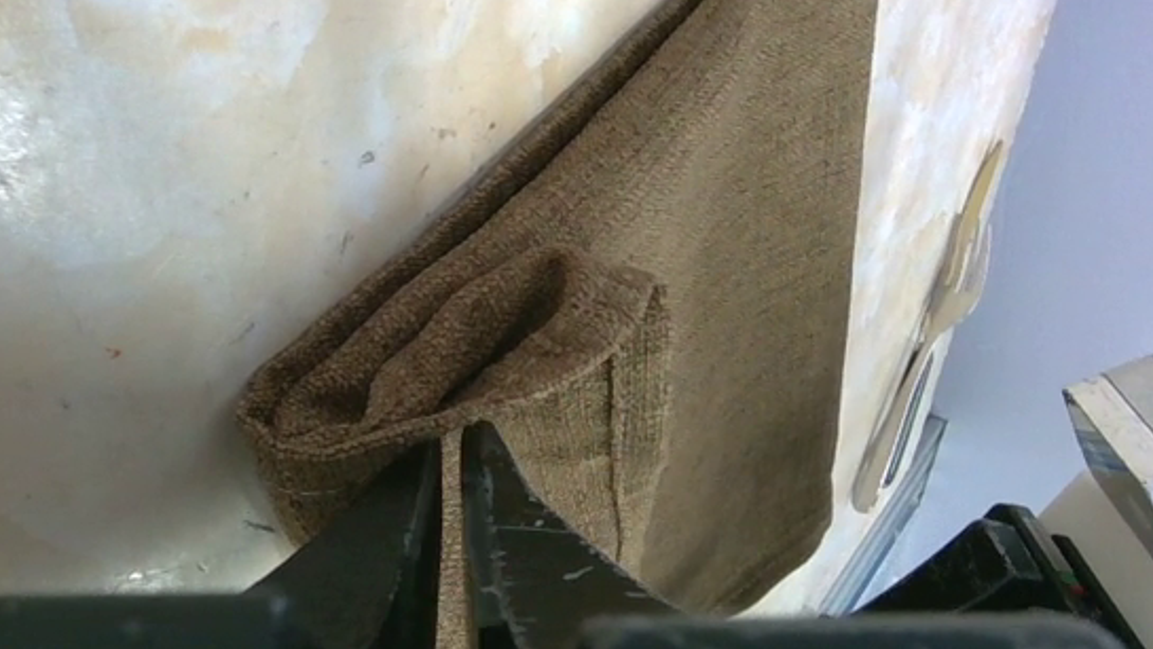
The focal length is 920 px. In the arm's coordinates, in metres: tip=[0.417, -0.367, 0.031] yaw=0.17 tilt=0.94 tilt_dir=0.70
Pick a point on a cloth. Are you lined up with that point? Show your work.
Cloth: at (606, 311)
Where the gripper would land if lowered straight down: (407, 421)
Offset right in the picture ≈ 0.011 m
Offset up in the picture ≈ 0.025 m
Picture right, in the arm's axes = (cos(yaw), sin(yaw)) = (cos(0.17), sin(0.17)) = (0.986, 0.169)
Picture up, in the arm's axes = (-sin(yaw), cos(yaw)) = (-0.169, 0.986)
Move = offset right × picture right + offset up × picture up = 0.011 × (0.986, 0.169) + 0.025 × (-0.169, 0.986) = (0.007, 0.027) m
Goal = tip + move = (0.417, -0.367) + (0.007, 0.027) = (0.424, -0.340) m
Length of the move = √(0.007² + 0.027²) = 0.028 m
Lined up (within 0.02 m)? 0.028 ≥ 0.02, so no
